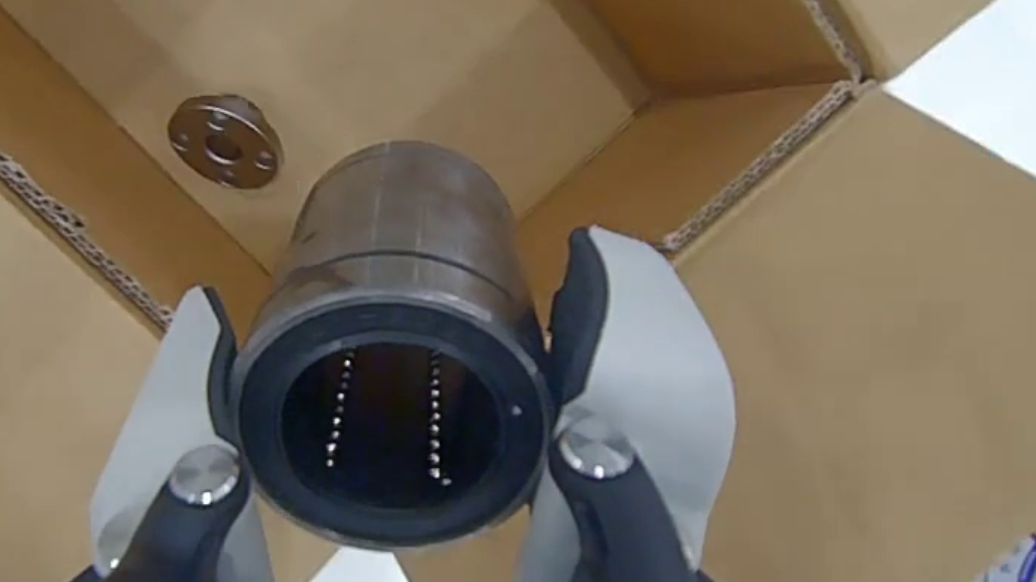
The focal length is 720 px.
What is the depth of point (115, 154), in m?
0.32
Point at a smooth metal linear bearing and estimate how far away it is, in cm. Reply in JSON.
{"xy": [390, 228], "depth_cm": 11.2}
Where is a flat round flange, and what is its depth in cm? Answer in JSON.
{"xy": [223, 138], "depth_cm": 33.9}
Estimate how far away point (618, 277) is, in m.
0.11
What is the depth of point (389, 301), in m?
0.10
